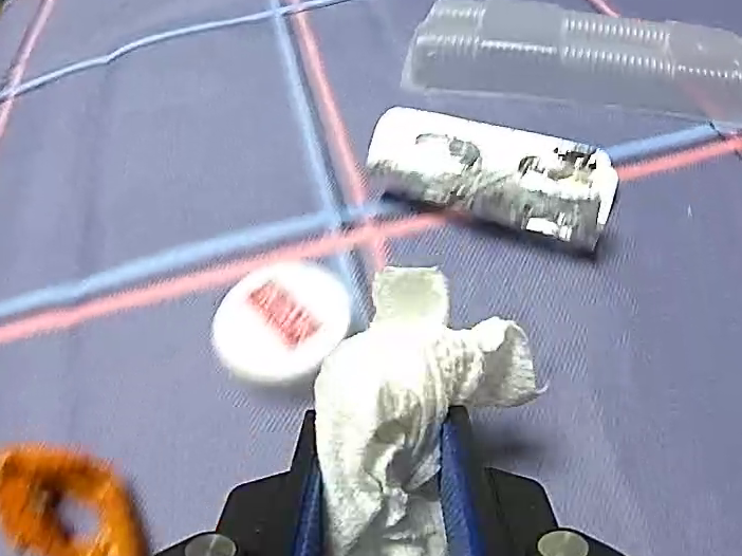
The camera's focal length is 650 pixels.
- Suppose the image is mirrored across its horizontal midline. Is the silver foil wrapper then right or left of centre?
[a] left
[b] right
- b
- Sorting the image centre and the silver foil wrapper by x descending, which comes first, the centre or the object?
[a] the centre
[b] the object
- b
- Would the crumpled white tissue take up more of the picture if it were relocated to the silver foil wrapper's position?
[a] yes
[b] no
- b
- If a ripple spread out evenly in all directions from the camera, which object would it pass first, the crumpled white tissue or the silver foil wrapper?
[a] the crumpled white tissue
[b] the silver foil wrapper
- a
